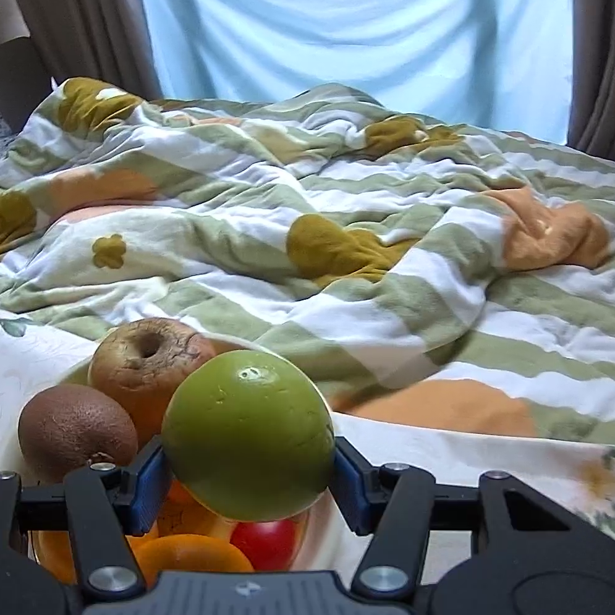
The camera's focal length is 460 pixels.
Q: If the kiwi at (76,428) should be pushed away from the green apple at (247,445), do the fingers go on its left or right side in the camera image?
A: right
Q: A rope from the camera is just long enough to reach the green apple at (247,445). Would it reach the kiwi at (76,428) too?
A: no
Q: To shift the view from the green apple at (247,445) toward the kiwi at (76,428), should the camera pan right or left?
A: left
